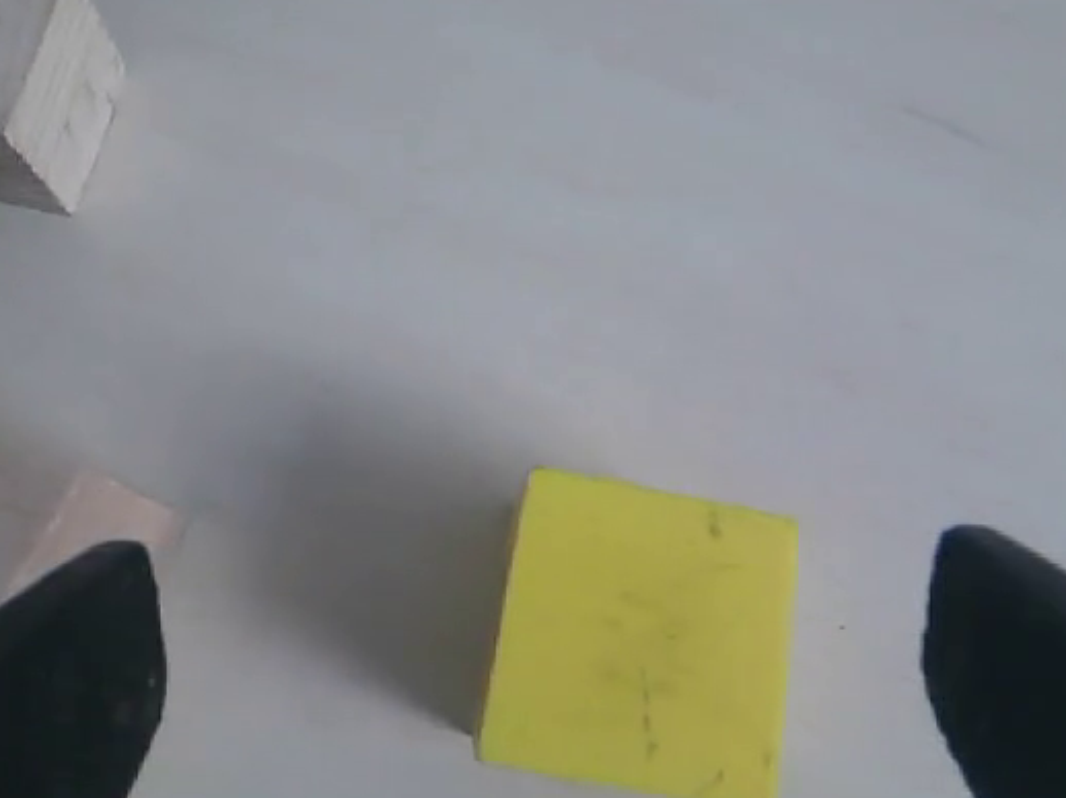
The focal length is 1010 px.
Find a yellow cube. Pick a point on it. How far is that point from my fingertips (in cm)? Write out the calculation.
Where the fingertips would meet: pixel (545, 610), depth ≈ 12.0 cm
Yellow cube: pixel (638, 675), depth ≈ 20.7 cm
Forward = object depth - fingertip depth = 20.7 - 12.0 = 8.7 cm
Right of the fingertips ≈ 2.0 cm
Down from the fingertips ≈ 3.7 cm
Straight-line distance = sqrt(forward^2 + right^2 + down^2) = sqrt(8.7^2 + 2.0^2 + 3.7^2) = 9.7 cm
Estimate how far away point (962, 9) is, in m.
0.335
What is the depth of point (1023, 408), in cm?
29.4
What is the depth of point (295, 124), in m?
0.305
